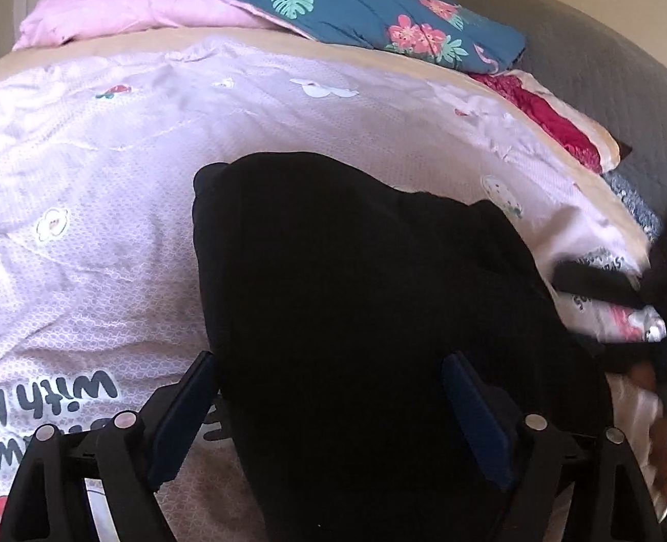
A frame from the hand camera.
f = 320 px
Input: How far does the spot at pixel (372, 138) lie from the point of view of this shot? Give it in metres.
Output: Approx. 0.324 m.
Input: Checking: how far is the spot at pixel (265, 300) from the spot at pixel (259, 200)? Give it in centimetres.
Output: Approx. 5.3 cm.
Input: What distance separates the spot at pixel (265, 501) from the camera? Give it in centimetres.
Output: Approx. 9.2 cm.
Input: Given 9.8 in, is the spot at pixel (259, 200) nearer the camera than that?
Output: Yep.
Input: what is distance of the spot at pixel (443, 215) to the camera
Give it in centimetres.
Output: Approx. 18.1 cm.
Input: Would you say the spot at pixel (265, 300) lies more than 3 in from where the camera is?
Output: Yep.
